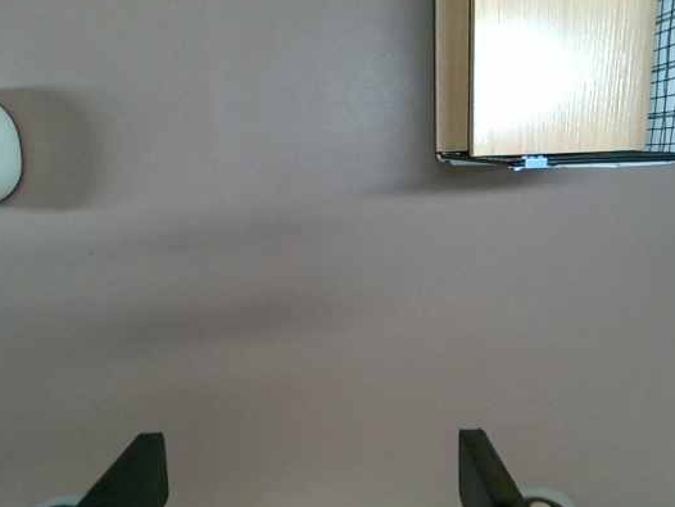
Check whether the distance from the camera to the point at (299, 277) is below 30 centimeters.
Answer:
No.
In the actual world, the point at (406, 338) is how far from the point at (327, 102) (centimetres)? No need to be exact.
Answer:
30 centimeters.
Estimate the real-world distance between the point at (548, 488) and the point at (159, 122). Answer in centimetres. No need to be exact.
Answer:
70 centimeters.
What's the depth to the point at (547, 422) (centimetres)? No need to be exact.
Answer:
65 centimeters.
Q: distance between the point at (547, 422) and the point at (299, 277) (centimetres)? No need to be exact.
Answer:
38 centimeters.
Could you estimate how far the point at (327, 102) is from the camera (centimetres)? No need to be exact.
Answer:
57 centimeters.
